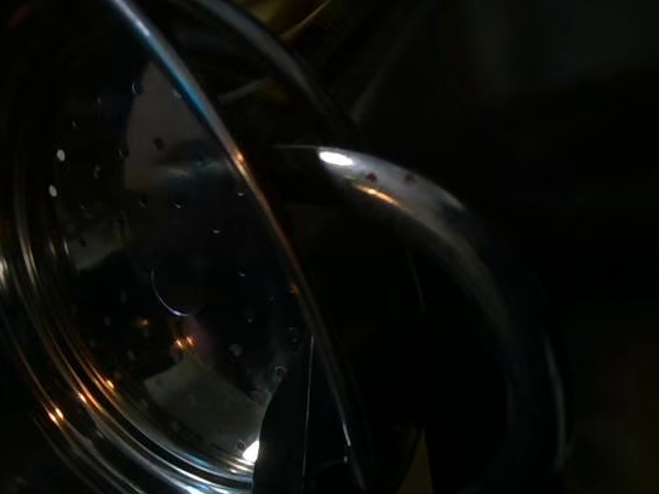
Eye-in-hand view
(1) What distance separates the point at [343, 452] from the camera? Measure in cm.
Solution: It's roughly 6.6 centimeters from the lens.
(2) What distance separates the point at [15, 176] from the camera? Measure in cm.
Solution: It's roughly 16.0 centimeters from the lens.
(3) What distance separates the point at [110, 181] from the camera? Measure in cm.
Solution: It's roughly 15.3 centimeters from the lens.
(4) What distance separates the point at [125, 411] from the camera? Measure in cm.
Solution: It's roughly 18.0 centimeters from the lens.
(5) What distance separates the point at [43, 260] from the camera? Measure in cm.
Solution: It's roughly 17.5 centimeters from the lens.
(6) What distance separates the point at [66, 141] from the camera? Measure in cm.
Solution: It's roughly 15.4 centimeters from the lens.
